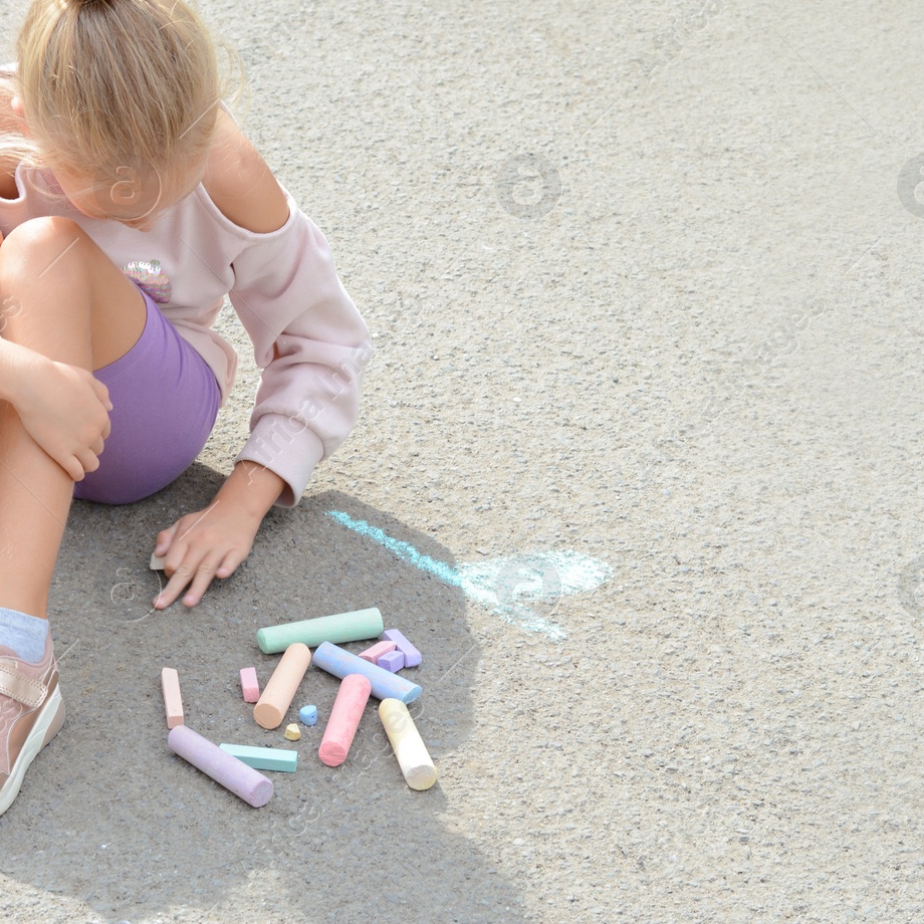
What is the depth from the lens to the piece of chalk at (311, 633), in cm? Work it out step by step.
Edge pixels: (257, 641), (382, 620)
Physical size across the view ≈ 20.2 cm
Size in the image = √((382 − 257)² + (641 − 620)²) = 127 px
Focal length ≈ 1420 px
Depth = focal length × physical size / size in the image = 1420 × 20.2 / 127 = 225.9 cm
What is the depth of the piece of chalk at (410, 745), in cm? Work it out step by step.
Edge pixels: (388, 698), (426, 790)
Physical size across the view ≈ 14.4 cm
Size in the image = √((426 − 388)² + (790 − 698)²) = 100 px
Depth = focal length × physical size / size in the image = 1420 × 14.4 / 100 = 204.5 cm
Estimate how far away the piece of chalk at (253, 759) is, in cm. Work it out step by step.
Edge pixels: (219, 747), (298, 756)
Physical size across the view ≈ 11.3 cm
Size in the image = √((298 − 219)² + (756 − 747)²) = 80 px
Depth = focal length × physical size / size in the image = 1420 × 11.3 / 80 = 200.6 cm
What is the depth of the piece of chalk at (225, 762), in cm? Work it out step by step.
Edge pixels: (169, 730), (269, 799)
Physical size across the view ≈ 17.2 cm
Size in the image = √((269 − 169)² + (799 − 730)²) = 121 px
Depth = focal length × physical size / size in the image = 1420 × 17.2 / 121 = 201.9 cm
